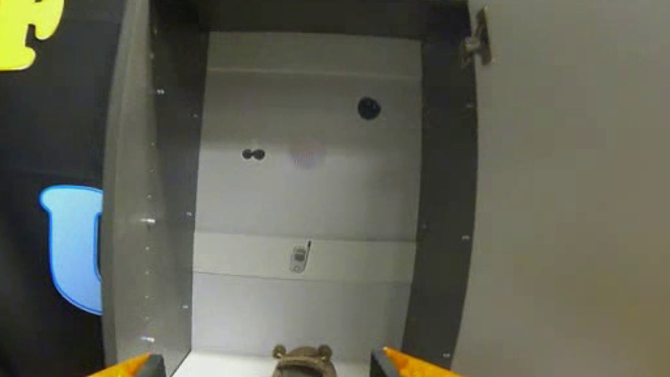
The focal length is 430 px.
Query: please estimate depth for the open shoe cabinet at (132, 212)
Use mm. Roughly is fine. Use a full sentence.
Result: The camera is separated from the open shoe cabinet at (132, 212) by 403 millimeters.
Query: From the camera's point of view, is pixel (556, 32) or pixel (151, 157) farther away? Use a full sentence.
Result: Of pixel (151, 157) and pixel (556, 32), the one farther from the camera is pixel (151, 157).
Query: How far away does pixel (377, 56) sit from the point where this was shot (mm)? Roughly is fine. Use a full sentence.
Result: From the viewpoint of this photo, pixel (377, 56) is 664 millimeters away.
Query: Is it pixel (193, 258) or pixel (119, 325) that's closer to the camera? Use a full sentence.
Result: Between pixel (193, 258) and pixel (119, 325), the one closer to the camera is pixel (119, 325).
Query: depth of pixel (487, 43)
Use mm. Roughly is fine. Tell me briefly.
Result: Pixel (487, 43) has a depth from the camera of 395 millimeters.
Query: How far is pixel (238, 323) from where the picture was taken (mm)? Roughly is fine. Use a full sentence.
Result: The estimated depth of pixel (238, 323) from the camera is 644 millimeters.
